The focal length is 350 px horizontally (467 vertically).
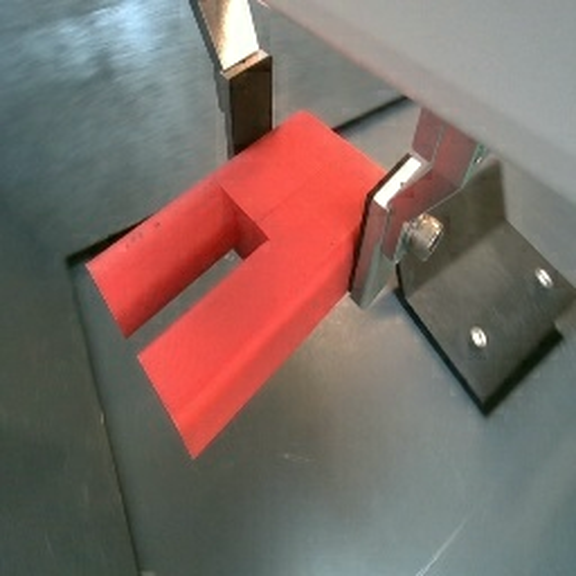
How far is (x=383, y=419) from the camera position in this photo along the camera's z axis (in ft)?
0.725

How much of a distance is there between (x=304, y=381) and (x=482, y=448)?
113 mm

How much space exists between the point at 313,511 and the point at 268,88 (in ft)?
0.540

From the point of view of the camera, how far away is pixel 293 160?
140 mm

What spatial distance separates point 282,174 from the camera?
0.137 m

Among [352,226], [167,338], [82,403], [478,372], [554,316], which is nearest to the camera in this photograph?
[167,338]

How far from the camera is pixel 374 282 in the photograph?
0.125 metres

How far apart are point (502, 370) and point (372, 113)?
230mm

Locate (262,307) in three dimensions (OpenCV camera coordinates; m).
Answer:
(-0.006, 0.004, 0.108)

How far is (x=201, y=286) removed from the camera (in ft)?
0.859

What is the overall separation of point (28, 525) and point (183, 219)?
0.399 ft

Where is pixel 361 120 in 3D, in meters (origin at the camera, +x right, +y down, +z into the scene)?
(0.083, -0.132, 0.365)

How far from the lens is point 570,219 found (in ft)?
1.015

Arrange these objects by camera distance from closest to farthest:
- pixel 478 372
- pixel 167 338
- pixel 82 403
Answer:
pixel 167 338
pixel 82 403
pixel 478 372

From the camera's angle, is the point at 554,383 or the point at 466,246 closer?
the point at 554,383

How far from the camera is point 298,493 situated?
0.199 metres

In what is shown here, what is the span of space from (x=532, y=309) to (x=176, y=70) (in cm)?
30.3

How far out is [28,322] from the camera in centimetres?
20.3

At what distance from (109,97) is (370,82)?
0.244 metres

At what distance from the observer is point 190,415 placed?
93 millimetres

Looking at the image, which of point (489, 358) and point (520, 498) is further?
point (489, 358)

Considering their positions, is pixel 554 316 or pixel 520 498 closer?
pixel 520 498

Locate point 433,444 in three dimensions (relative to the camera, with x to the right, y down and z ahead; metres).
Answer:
(0.093, 0.071, 0.215)
